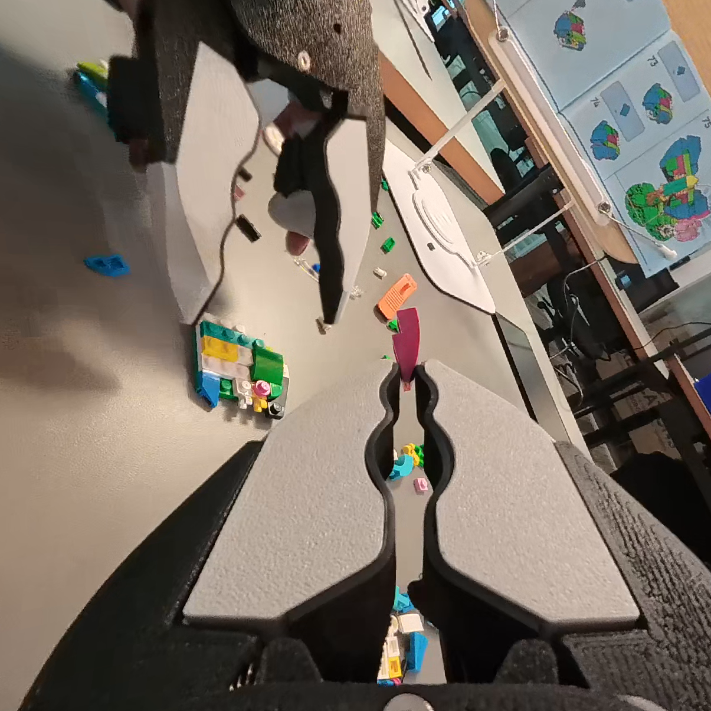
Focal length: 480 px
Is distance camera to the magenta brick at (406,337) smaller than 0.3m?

yes

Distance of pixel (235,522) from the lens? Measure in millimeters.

The estimated depth of pixel (235,522) from the camera is 79mm.

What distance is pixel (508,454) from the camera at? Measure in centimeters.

Pixel (508,454) appears at a camera distance of 8.8cm.

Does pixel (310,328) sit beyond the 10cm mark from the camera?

yes

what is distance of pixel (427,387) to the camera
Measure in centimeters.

In camera coordinates, pixel (427,387) has a depth of 11.4cm.

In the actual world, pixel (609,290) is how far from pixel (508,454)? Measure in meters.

The Euclidean distance from pixel (609,290) to pixel (508,454) measures 1.876m.

